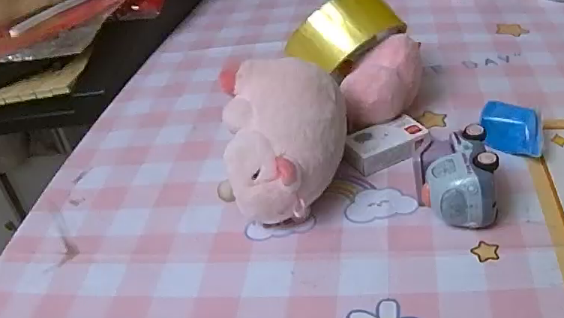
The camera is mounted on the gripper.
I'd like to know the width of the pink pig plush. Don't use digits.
seventy-one millimetres
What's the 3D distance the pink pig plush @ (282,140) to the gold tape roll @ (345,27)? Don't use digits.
one hundred twenty-nine millimetres
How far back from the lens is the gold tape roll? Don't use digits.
four hundred millimetres
